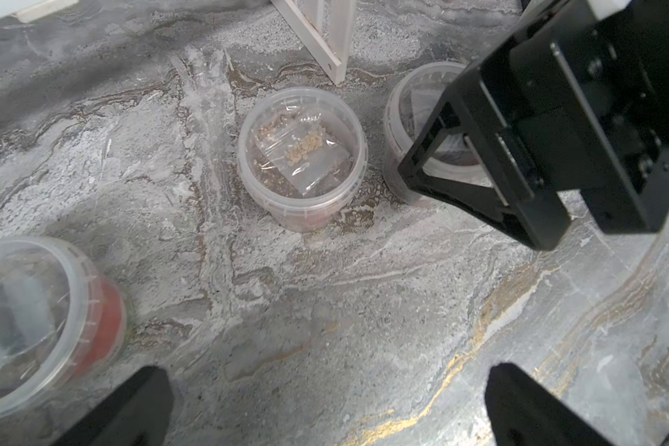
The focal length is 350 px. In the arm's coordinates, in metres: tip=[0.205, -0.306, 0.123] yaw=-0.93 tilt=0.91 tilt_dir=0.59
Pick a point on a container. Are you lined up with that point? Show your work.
Container: pixel (18, 321)
Going straight down, the gripper lands at: (316, 374)
Error right in the image: about -0.129 m
Error up in the image: about 0.020 m
Image right, in the arm's axes = (cos(yaw), sin(yaw)) = (cos(-0.93), sin(-0.93)) = (0.598, -0.802)
Image up, in the arm's axes = (-sin(yaw), cos(yaw)) = (0.802, 0.598)
Move = error right * image right + error up * image up = -0.129 * (0.598, -0.802) + 0.020 * (0.802, 0.598) = (-0.061, 0.115) m
Target = tip + move = (0.205, -0.306) + (-0.061, 0.115) = (0.144, -0.191) m
Distance to move = sqrt((-0.061)^2 + 0.115^2) = 0.130 m
Lined up (within 0.02 m)? 0.130 >= 0.02, so no
